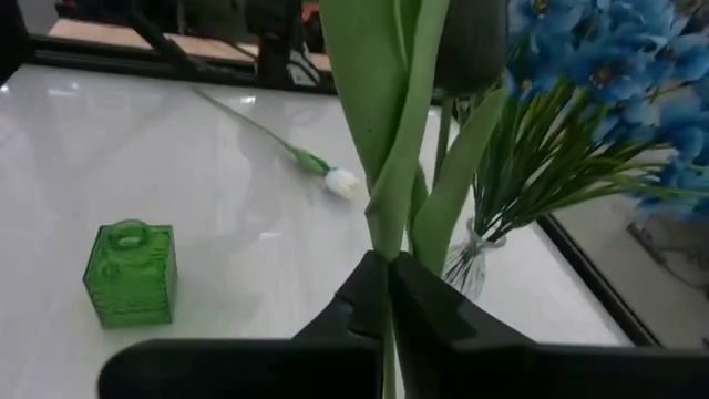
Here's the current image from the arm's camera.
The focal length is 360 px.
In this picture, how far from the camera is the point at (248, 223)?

I'd say 40.2 centimeters.

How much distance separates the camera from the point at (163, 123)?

Somewhere near 49.1 centimeters.

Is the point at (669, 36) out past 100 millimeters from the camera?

Yes

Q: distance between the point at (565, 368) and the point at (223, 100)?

Just about 60.8 centimeters.

